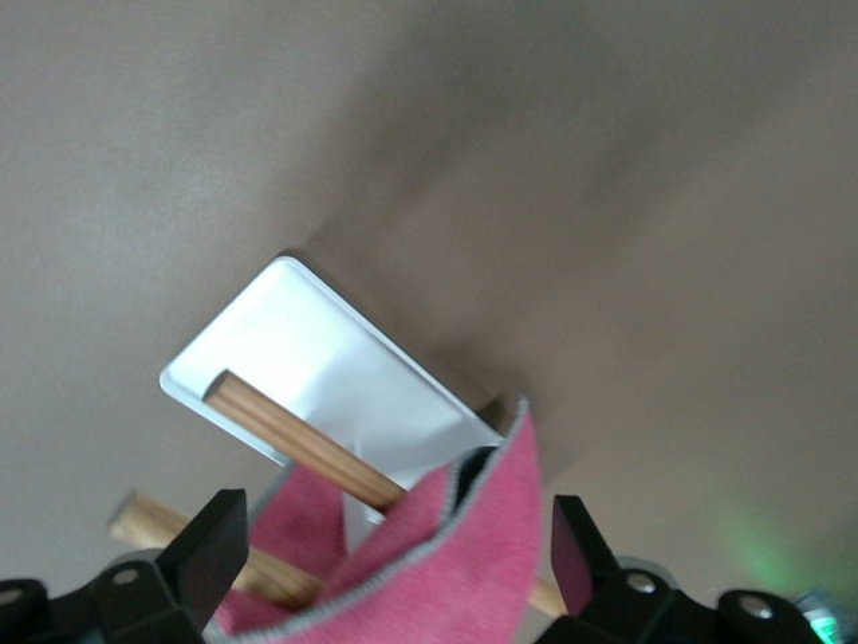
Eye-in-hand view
Prompt: The white tray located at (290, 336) is the target. How far do I shift sideways and vertically to align (meters)?
Response: 0.070 m to the left; 0.046 m up

Prompt: Give the up/down error between the gripper's forward axis and the magenta cloth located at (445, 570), measured in the wrist camera view. Use meters.
Response: 0.043 m down

Prompt: Exercise: find the lateral displacement from the fingertips to the magenta cloth. Use meters.
Response: 0.015 m to the right

